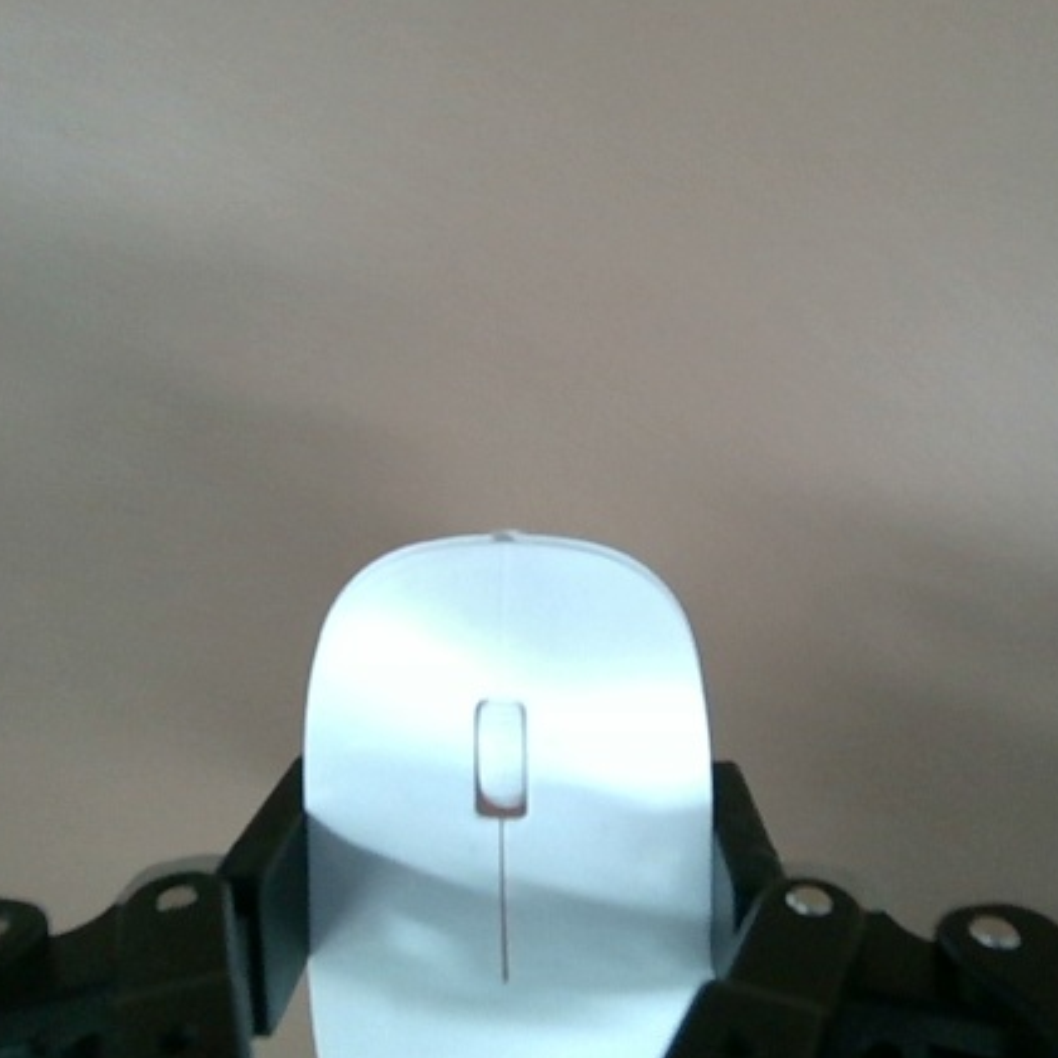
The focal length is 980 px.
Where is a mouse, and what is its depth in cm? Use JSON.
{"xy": [510, 802], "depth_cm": 13.1}
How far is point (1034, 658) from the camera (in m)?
0.290
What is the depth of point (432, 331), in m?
0.286
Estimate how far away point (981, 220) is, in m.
0.275
